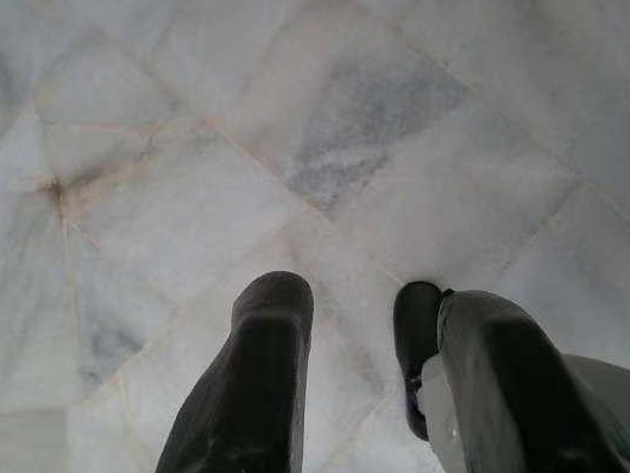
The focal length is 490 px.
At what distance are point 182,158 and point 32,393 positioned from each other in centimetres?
41.5

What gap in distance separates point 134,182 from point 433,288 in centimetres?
44.9

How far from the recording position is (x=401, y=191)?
64.7cm

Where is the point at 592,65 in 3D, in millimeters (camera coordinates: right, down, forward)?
(361, -222, 619)

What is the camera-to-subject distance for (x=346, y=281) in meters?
0.652

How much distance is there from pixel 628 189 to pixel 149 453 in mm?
741

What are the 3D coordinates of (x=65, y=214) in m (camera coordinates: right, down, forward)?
(-0.369, -0.032, 0.727)

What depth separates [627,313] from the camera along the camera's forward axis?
1.948 ft

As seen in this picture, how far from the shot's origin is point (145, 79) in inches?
28.25

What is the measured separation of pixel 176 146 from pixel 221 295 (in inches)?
8.78

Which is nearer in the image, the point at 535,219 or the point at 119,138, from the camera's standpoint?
the point at 535,219

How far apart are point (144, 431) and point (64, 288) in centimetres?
24.1

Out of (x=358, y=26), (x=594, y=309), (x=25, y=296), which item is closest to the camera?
(x=594, y=309)

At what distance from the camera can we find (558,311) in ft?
1.992

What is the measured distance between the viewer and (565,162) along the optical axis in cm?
61.6

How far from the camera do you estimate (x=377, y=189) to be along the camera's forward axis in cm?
65.2

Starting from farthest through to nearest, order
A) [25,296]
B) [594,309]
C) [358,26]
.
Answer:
[25,296]
[358,26]
[594,309]

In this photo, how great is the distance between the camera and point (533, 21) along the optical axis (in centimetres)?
63.4

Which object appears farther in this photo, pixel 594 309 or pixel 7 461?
pixel 7 461

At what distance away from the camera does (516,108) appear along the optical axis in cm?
63.0

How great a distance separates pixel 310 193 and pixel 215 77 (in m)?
0.218

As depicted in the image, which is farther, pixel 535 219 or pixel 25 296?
pixel 25 296

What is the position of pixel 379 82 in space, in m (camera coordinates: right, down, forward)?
(0.088, -0.209, 0.661)
